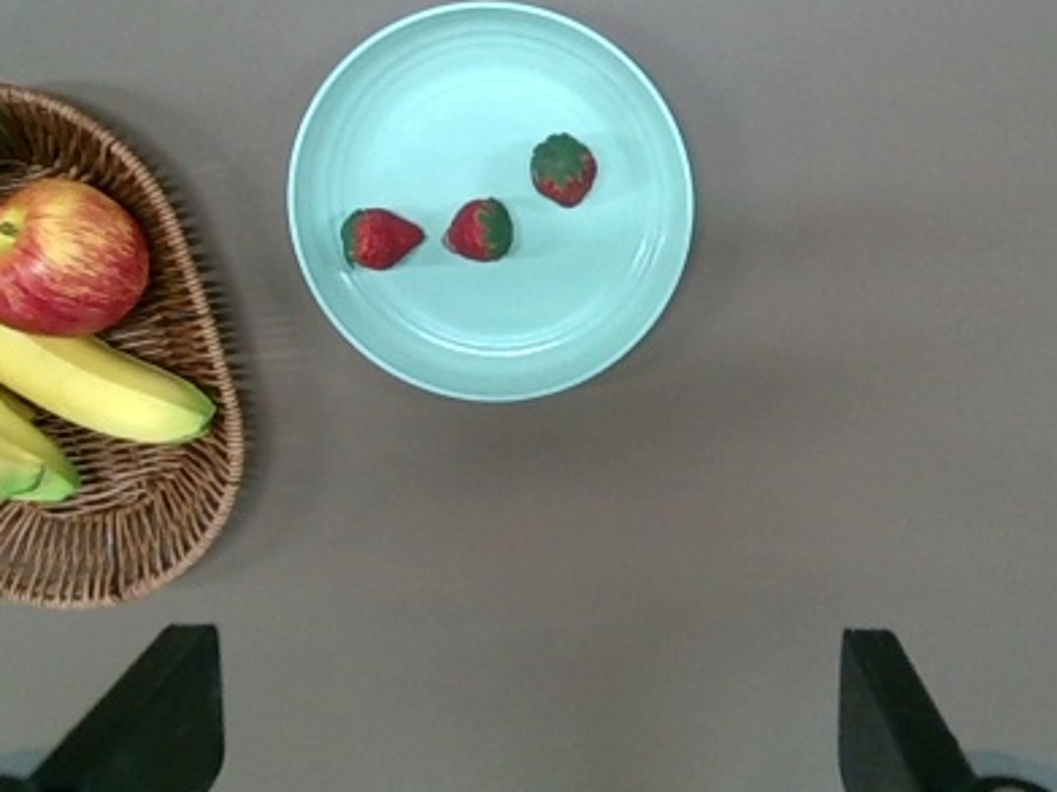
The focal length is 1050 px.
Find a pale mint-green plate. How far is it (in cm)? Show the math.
Position in the image: (433, 114)
Opposite edges: (348, 57), (634, 344)
Span in the image = √((634 - 348)² + (344 - 57)²) = 405 px
Actual span ≈ 19.8 cm
Depth = focal length × actual span / span in the image = 1050 × 19.8 / 405 = 51.3 cm
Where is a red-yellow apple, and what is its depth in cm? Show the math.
Position in the image: (60, 255)
Opposite edges: (56, 179), (56, 333)
Span in the image = 333 - 179 = 154 px
Actual span ≈ 7.1 cm
Depth = focal length × actual span / span in the image = 1050 × 7.1 / 154 = 48.4 cm
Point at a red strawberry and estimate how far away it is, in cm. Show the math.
Position in the image: (379, 236)
Opposite edges: (341, 239), (423, 239)
Span in the image = 423 - 341 = 82 px
Actual span ≈ 4.0 cm
Depth = focal length × actual span / span in the image = 1050 × 4.0 / 82 = 51.2 cm
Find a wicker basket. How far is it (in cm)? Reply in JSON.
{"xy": [150, 506], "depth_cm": 55.7}
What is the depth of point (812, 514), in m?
0.570
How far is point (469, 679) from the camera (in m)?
0.597
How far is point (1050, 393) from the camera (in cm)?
55.3
